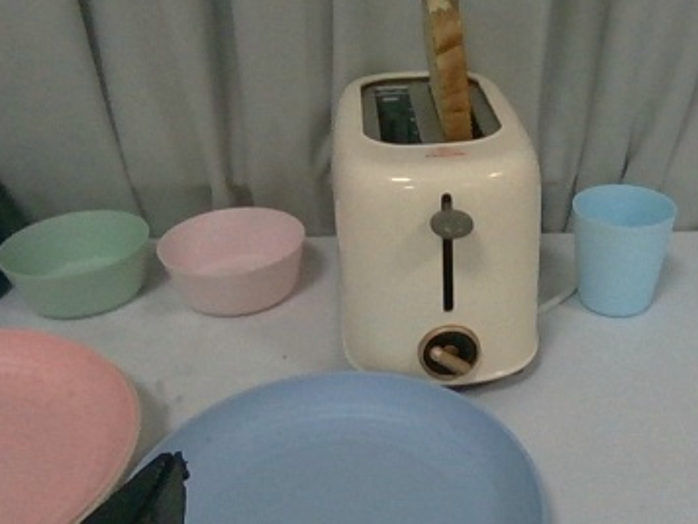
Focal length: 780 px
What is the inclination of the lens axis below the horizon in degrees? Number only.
28
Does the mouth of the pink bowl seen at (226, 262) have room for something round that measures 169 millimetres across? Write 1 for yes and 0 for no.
0
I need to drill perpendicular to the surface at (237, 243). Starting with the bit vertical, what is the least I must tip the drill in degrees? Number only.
62
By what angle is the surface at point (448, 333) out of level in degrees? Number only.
83
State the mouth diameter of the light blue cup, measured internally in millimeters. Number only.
75
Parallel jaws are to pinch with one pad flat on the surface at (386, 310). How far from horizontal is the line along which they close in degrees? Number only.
0
